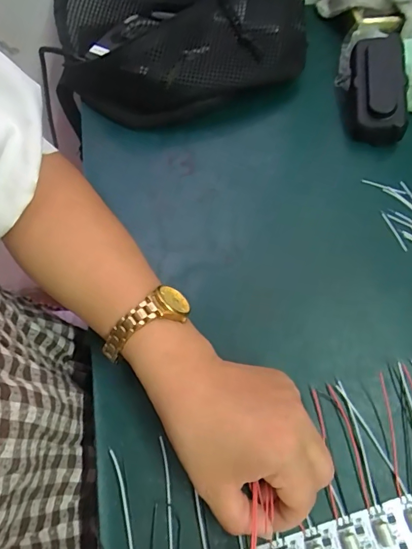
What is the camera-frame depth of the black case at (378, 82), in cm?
38.1
